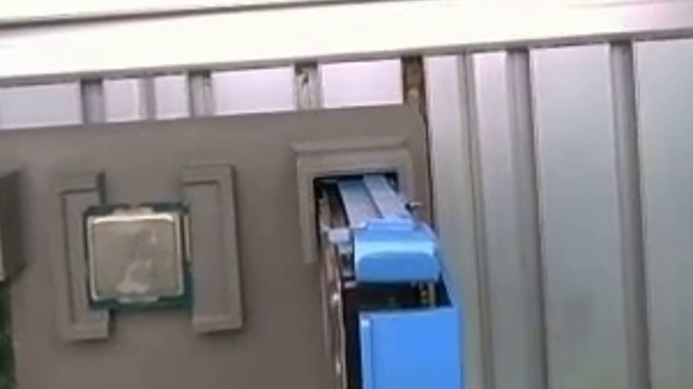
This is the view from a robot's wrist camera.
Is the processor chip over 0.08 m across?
Nope
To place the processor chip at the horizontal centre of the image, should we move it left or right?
Right
